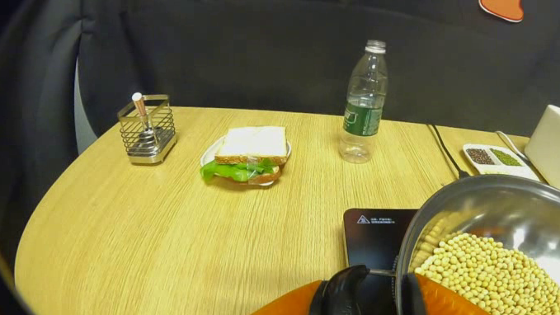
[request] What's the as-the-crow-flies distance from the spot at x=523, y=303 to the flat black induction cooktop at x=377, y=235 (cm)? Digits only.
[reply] 17
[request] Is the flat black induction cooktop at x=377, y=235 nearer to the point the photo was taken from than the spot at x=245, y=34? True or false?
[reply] true
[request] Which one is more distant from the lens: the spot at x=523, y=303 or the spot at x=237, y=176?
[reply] spot at x=237, y=176
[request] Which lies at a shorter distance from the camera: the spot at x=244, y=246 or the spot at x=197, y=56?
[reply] spot at x=244, y=246
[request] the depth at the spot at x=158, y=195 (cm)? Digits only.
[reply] 39
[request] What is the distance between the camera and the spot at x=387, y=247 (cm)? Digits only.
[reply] 23
